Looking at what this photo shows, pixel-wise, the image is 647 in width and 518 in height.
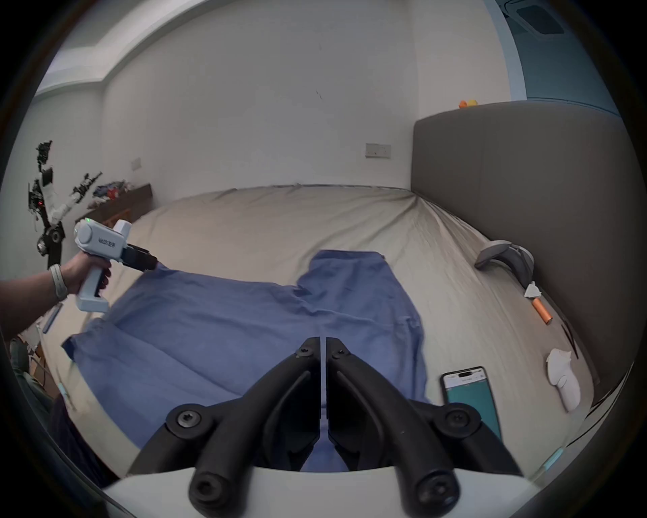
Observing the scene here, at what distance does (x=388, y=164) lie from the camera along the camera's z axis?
1150 mm

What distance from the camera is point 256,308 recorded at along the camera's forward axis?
0.30 metres

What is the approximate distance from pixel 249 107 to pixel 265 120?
162 mm

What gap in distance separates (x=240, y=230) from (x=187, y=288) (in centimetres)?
31.3

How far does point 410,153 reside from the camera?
3.596 feet

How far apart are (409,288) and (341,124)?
1.16 m

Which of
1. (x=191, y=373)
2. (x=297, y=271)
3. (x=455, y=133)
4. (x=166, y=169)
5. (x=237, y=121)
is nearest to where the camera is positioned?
(x=191, y=373)

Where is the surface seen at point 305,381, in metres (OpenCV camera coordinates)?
(-0.007, 0.051, 0.069)

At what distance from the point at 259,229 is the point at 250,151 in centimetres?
88.6

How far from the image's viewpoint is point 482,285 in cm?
32.4

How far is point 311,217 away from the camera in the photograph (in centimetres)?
67.8

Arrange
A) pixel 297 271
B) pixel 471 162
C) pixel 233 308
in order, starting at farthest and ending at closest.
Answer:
pixel 471 162 → pixel 297 271 → pixel 233 308

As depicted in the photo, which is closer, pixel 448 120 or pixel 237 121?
pixel 448 120

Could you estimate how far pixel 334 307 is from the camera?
0.30 meters

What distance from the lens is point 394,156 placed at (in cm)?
112.1

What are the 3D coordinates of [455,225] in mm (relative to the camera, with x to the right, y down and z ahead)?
(509, -129, 619)

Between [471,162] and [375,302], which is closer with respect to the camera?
[375,302]

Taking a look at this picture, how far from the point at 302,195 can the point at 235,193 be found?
521 millimetres

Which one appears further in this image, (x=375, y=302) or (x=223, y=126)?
(x=223, y=126)

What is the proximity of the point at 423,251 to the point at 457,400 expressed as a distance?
1.235 feet

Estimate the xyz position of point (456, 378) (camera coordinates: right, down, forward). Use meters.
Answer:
(0.172, 0.154, 0.177)

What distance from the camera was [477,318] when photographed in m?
0.26

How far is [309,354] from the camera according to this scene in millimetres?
84
